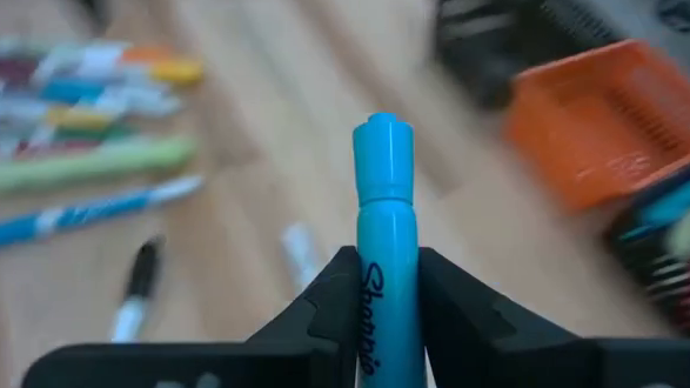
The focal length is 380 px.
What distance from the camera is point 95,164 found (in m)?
0.25

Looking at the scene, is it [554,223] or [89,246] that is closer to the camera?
[89,246]

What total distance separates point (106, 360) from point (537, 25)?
45.9cm

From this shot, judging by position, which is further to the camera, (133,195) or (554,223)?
(554,223)

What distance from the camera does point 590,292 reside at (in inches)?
10.23

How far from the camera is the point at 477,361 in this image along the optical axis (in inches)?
2.48

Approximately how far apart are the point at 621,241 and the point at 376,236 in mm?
244

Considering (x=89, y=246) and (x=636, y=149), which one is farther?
(x=636, y=149)

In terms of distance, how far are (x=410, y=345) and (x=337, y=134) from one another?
227mm

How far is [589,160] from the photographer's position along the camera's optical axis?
24.7 centimetres

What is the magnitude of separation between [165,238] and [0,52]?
20.2 centimetres

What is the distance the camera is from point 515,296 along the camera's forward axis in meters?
0.25

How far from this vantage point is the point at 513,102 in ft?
0.99

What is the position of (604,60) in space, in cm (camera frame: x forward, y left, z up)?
(33.0, -22.9, 11.8)

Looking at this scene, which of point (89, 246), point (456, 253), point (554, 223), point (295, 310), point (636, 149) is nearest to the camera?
point (295, 310)

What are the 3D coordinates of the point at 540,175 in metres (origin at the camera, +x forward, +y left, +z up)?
(0.297, -0.154, 0.014)

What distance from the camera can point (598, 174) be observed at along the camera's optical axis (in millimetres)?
245

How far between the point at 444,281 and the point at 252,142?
22.7 centimetres

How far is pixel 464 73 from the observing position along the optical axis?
0.32 meters

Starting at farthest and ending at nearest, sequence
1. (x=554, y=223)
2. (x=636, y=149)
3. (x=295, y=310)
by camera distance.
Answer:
(x=636, y=149) → (x=554, y=223) → (x=295, y=310)

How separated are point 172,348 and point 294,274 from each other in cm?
20.2

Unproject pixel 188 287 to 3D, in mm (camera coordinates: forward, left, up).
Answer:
(223, 91, -54)

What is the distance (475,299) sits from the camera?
7.2 cm
